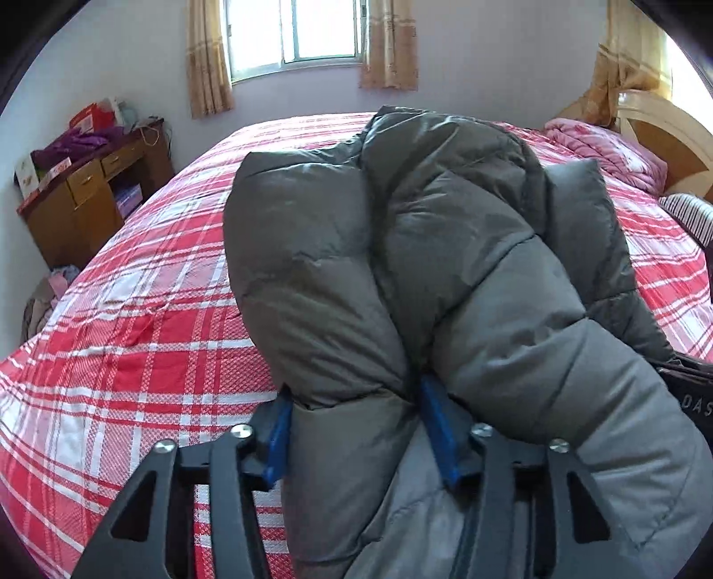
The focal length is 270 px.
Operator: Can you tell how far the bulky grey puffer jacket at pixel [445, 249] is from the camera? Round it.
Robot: About 11 cm.
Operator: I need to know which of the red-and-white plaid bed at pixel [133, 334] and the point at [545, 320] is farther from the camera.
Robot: The red-and-white plaid bed at pixel [133, 334].
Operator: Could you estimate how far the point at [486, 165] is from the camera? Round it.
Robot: About 12 cm.
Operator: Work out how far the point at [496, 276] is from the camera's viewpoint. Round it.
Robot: About 10 cm.
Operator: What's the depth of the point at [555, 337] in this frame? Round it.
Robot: About 8 cm.
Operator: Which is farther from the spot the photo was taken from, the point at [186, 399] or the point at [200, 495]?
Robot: The point at [186, 399].
